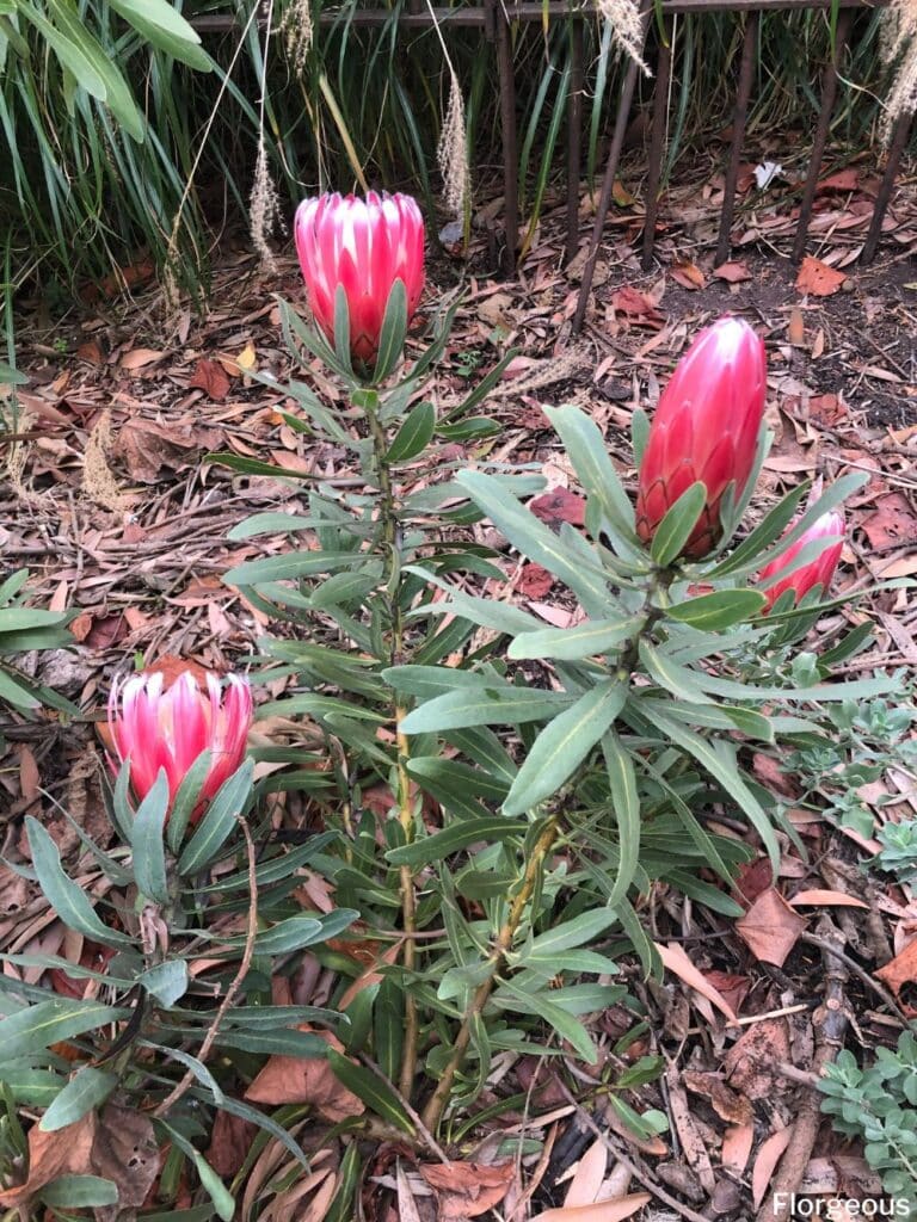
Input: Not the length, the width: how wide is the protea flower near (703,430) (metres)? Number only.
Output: 0.050
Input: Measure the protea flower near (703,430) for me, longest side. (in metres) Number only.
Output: 0.113
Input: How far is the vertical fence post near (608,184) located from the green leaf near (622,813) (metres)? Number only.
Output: 0.967
